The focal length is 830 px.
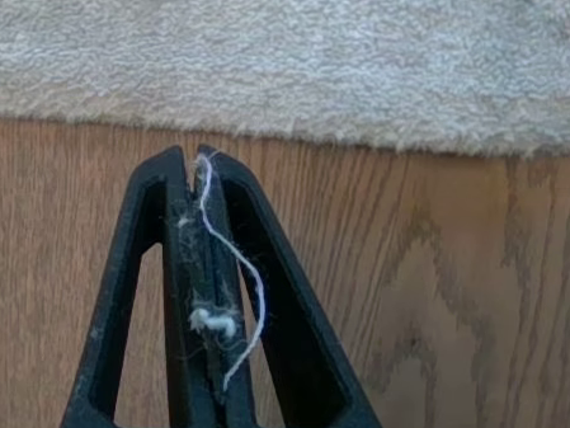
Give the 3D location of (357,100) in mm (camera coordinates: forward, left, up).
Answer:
(425, -33, 56)

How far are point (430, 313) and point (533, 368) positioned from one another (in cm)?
7.8

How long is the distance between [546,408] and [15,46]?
1.272 feet

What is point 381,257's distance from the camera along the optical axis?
0.489m

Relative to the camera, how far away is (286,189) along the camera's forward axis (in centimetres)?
46.3

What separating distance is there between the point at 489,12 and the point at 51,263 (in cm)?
26.2

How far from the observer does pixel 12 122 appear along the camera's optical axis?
0.418m

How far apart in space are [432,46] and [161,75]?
13.2cm

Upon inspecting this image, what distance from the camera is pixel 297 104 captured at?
0.423m

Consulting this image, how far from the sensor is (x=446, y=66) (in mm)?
425

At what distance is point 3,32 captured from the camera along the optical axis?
0.390m

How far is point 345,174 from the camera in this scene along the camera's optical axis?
1.523ft

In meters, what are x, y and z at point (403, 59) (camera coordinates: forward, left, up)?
(0.422, -0.055, 0.076)

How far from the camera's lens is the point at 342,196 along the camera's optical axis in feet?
1.541

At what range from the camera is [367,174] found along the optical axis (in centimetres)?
46.6

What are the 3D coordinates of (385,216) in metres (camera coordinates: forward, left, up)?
(0.479, -0.053, -0.001)
